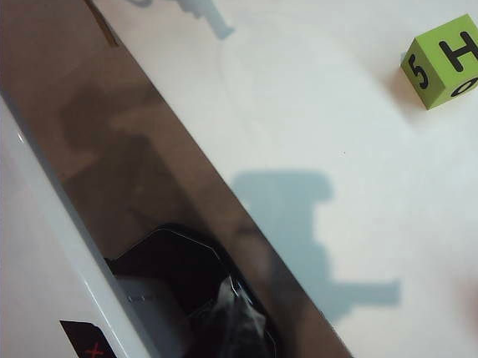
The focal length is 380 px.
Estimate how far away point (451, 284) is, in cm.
31.7
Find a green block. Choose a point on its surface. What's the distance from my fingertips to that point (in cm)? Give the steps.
Where the fingertips would meet: pixel (234, 304), depth ≈ 9.6 cm
Green block: pixel (447, 61), depth ≈ 31.2 cm
Ahead = object depth - fingertip depth = 31.2 - 9.6 = 21.6 cm
Right of the fingertips ≈ 15.4 cm
Down from the fingertips ≈ -11.5 cm
Distance = √(ahead² + right² + down²) = √(21.6² + 15.4² + (-11.5)²) = 28.9 cm
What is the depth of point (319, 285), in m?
0.33
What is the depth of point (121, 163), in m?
1.16
